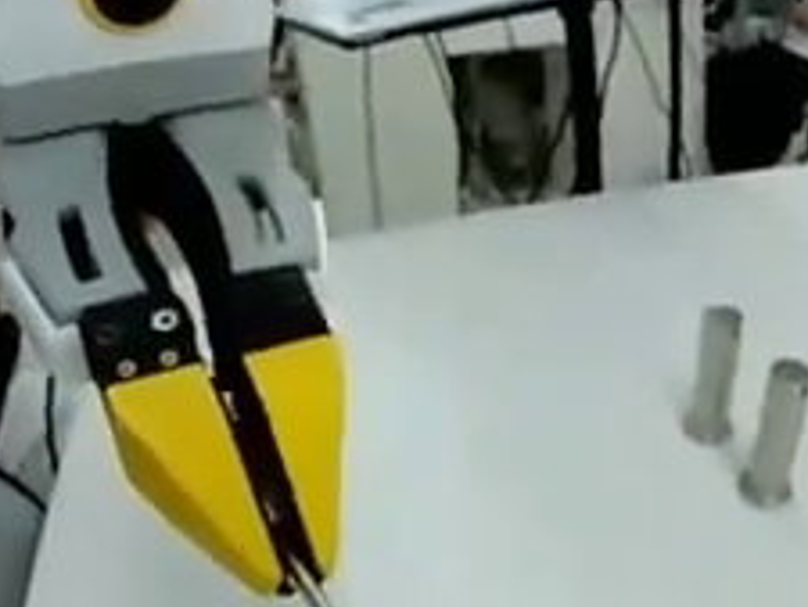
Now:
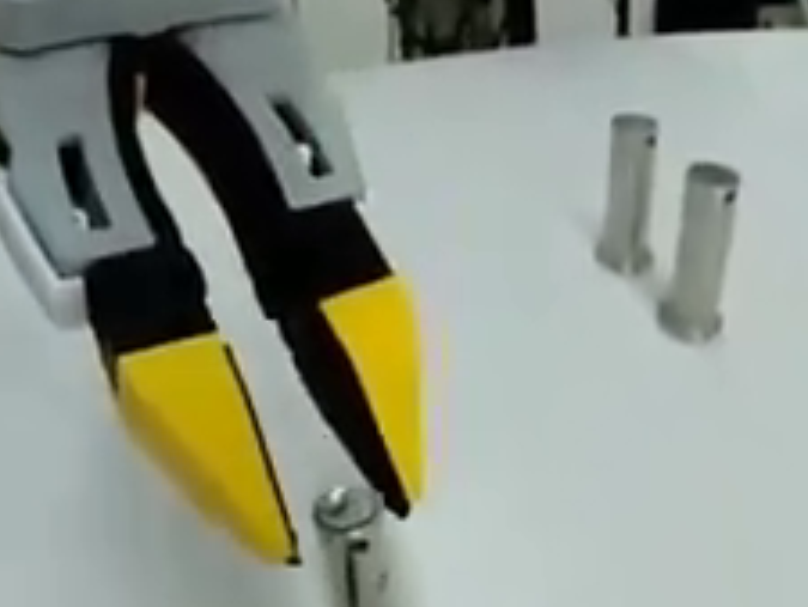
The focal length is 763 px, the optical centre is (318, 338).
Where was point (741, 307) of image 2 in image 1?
[806, 469]
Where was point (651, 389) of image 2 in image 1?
[731, 553]
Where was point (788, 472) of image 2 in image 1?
out of view
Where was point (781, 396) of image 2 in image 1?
out of view
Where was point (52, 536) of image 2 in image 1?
out of view
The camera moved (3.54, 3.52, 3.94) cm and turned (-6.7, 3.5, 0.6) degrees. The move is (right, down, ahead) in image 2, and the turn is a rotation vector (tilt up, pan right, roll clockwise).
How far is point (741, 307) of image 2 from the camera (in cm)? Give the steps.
Match in image 1: (806, 469)
Lens distortion: too large to triangulate
Depth by eye ≈ 27.6 cm
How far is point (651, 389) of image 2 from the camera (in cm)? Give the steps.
Match in image 1: (731, 553)
Lens distortion: too large to triangulate
Depth by eye ≈ 24.7 cm
